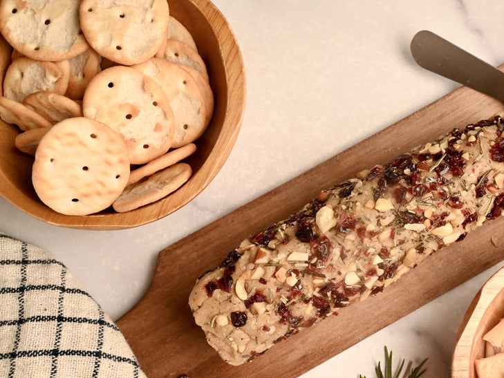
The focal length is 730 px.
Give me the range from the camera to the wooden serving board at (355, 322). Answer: Around 17.6 inches
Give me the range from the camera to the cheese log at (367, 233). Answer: Around 15.2 inches
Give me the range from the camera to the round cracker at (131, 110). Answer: Around 15.2 inches
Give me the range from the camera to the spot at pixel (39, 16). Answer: Around 15.0 inches
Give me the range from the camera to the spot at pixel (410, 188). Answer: Around 15.3 inches
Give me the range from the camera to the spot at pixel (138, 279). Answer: Around 17.6 inches
